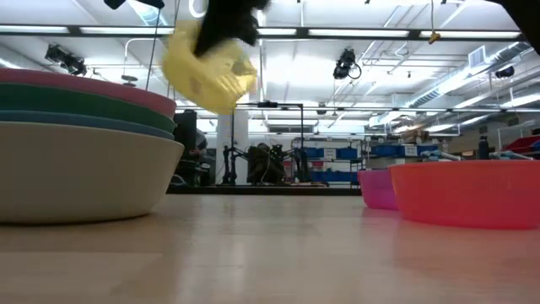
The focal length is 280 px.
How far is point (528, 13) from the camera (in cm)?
35.1
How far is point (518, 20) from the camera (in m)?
0.36
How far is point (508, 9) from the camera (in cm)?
36.5
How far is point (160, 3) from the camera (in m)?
0.46
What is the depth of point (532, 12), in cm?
34.7
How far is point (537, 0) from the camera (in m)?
0.34
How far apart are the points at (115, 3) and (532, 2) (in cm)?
61.8
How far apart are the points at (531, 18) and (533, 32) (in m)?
0.02
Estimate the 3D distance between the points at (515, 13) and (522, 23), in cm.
1.6
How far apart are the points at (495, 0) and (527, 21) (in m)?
0.05
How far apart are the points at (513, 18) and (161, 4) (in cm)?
51.8
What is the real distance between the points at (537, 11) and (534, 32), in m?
0.03
